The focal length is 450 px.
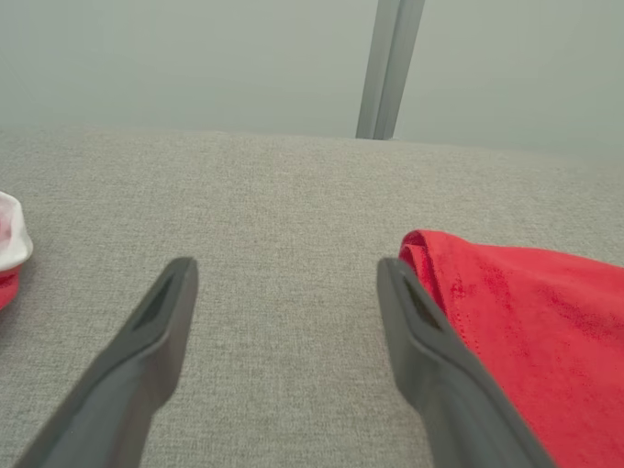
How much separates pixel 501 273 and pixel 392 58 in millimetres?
610

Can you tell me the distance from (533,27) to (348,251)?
25.69 inches

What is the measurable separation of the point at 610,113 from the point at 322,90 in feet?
1.698

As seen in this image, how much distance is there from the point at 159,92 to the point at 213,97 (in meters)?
0.088

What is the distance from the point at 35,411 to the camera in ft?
0.573

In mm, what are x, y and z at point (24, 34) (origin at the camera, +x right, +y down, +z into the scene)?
(-440, -308, 650)

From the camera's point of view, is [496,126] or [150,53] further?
[496,126]

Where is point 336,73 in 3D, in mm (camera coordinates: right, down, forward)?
(38, -259, 737)

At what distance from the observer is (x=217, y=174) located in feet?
1.153

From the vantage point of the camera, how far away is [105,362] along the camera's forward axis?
0.071 metres

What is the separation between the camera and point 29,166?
1.118ft

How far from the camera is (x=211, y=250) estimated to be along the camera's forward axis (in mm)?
270

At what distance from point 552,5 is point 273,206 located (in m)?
0.657

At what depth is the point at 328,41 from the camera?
0.708 meters

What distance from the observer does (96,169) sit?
345mm

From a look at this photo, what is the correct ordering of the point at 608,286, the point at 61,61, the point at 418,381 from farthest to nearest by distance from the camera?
the point at 61,61 > the point at 608,286 > the point at 418,381

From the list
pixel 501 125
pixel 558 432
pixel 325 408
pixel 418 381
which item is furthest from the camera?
pixel 501 125

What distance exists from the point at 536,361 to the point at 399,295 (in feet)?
0.424

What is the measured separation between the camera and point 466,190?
0.372 m

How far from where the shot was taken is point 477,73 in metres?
0.772

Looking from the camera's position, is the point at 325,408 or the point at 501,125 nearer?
the point at 325,408

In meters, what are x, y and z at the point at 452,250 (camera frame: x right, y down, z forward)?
(0.066, 0.008, 0.218)
